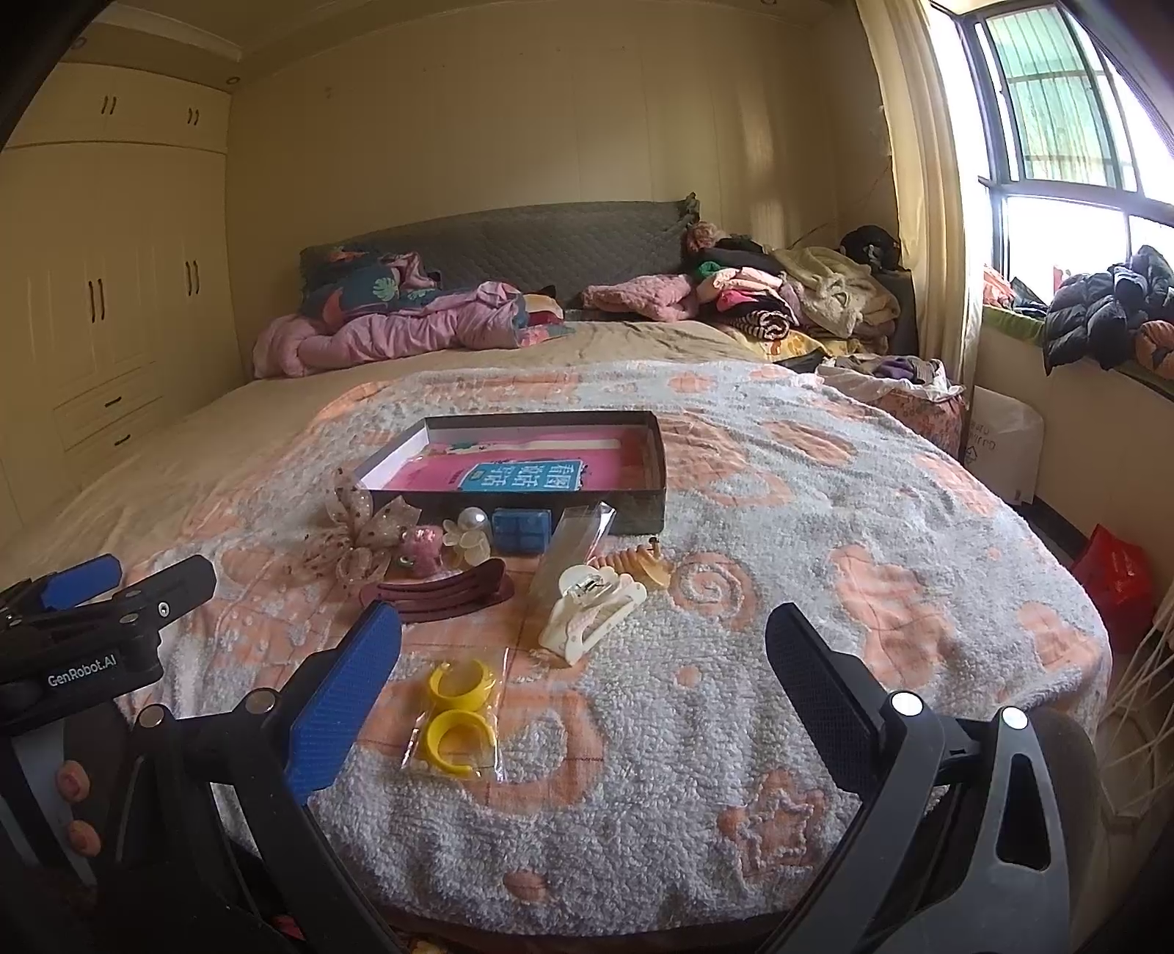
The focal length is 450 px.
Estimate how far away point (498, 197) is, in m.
2.033
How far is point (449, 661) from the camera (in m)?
0.247
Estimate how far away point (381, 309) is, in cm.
142.6
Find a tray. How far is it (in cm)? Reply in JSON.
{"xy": [632, 507], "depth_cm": 35.0}
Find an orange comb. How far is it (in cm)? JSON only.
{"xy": [643, 566], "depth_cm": 30.8}
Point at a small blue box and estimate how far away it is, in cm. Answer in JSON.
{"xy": [522, 529], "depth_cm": 33.2}
